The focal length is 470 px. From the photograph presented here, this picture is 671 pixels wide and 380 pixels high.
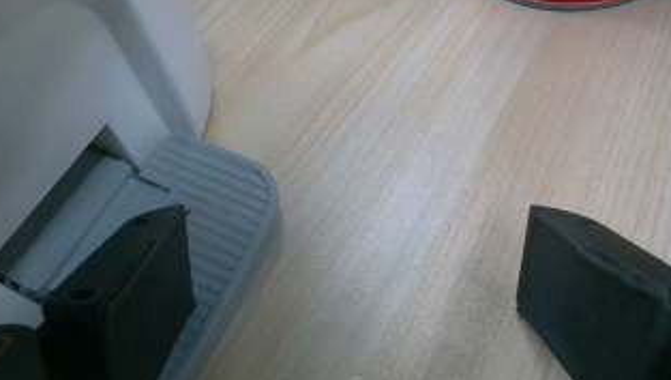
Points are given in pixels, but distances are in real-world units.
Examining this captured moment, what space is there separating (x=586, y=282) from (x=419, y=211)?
5.4 centimetres

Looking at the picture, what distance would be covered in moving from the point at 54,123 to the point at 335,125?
7.7 cm

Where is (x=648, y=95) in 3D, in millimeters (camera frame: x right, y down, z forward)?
(90, -27, 137)

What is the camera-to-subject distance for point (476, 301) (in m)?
0.108

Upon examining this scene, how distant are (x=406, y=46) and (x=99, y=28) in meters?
0.099

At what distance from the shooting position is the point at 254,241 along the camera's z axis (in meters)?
0.114

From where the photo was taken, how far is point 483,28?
6.37 inches

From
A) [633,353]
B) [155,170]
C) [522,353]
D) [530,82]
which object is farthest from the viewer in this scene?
[530,82]

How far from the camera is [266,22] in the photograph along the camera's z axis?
0.177m

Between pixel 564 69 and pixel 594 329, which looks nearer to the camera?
pixel 594 329

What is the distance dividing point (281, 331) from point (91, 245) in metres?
0.051

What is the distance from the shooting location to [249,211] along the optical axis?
0.385 ft

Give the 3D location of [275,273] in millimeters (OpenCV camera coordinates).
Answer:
(-15, 21, 117)

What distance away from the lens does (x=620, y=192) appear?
12.0 centimetres

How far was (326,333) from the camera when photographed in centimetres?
10.7

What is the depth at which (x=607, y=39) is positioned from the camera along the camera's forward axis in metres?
0.152

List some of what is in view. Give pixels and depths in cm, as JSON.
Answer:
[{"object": "grey ribbed pedal", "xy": [215, 211], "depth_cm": 11.7}]
